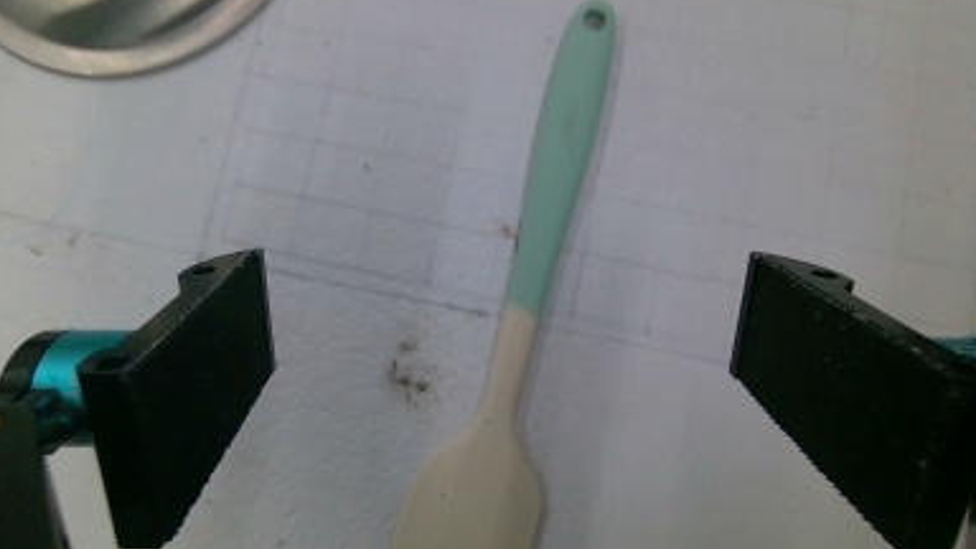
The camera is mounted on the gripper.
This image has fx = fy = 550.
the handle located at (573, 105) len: 10.6 centimeters
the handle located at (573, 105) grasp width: 1.8 centimeters
